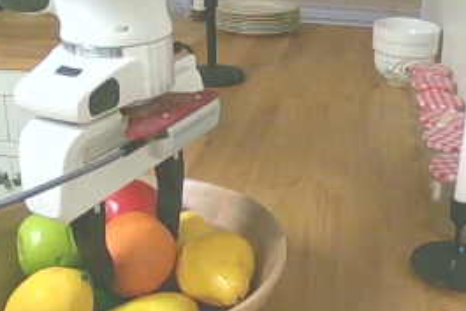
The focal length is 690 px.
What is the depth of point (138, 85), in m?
0.528
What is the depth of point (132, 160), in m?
0.572
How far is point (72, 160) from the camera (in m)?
0.509
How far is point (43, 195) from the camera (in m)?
0.503
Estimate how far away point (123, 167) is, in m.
0.563
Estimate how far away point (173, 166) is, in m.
0.638
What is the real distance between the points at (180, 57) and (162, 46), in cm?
9.2
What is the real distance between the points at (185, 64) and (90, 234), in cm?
17.1
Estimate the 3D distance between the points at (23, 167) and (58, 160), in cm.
3.5
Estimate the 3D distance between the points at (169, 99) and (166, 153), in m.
0.049
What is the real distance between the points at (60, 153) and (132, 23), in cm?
10.9
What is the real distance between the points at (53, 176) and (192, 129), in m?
0.168
